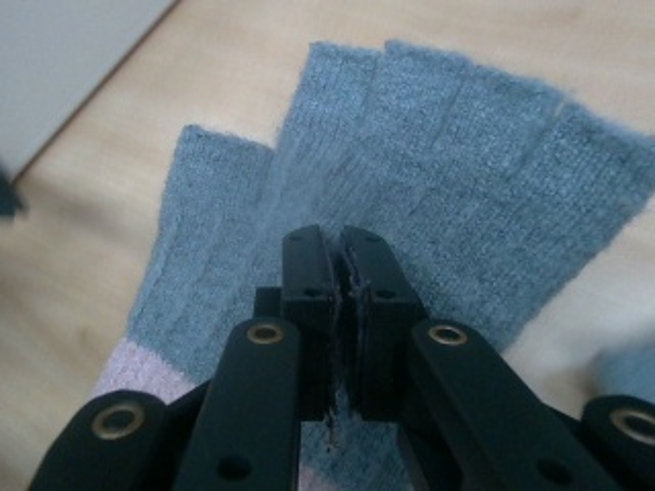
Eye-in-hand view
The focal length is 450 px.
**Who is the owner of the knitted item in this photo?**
The photo does not show who owns the knitted item.

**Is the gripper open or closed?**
Almost fully closed.

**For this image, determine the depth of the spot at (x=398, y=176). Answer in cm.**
10.7 cm

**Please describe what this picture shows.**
The picture shows a black gripper above a blue-grey knitted item with pink portions, lying on a light wood-patterned surface.

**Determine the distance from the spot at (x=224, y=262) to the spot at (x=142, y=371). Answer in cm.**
3.4 cm

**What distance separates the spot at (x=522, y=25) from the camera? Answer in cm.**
21.1 cm

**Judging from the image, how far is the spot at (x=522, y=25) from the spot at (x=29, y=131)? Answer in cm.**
23.1 cm

